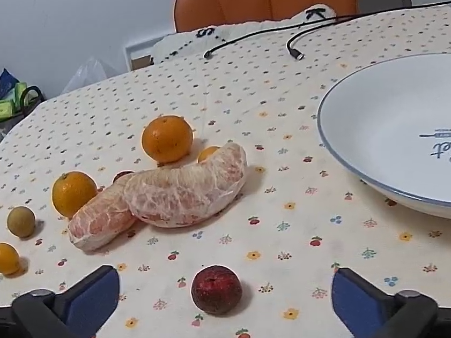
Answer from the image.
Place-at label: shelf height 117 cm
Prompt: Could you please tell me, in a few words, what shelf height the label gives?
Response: 117 cm

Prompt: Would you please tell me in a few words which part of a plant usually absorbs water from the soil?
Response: The roots

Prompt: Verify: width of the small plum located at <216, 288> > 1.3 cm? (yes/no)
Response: yes

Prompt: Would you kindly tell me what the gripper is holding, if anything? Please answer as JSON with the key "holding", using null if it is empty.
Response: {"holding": null}

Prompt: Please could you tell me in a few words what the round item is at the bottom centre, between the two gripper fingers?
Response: A dark red, plum-like fruit

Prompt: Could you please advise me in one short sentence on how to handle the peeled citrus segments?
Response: Grip them very gently, as the soft flesh can easily be crushed and leak juice.

